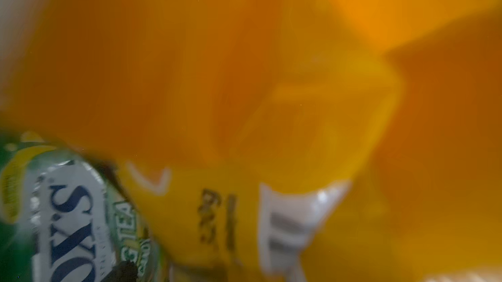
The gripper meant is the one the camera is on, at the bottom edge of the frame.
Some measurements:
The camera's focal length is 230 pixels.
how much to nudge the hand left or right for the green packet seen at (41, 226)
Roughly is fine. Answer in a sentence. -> Centering the tool tip on the green packet seen at (41, 226) calls for a sideways translation of 8 cm to the left.
